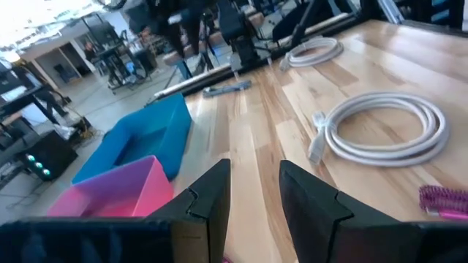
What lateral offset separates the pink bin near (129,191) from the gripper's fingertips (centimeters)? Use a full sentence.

The left/right gap between the gripper fingers and the pink bin measures 19.4 centimetres to the left.

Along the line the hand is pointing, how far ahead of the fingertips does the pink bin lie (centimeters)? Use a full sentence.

The remaining forward travel before the fingers are even with the pink bin is 25.0 centimetres.

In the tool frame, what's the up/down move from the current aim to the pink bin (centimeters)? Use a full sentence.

In the gripper's frame, the pink bin sits relative to its pointing line, up or down, at 17.6 centimetres down.

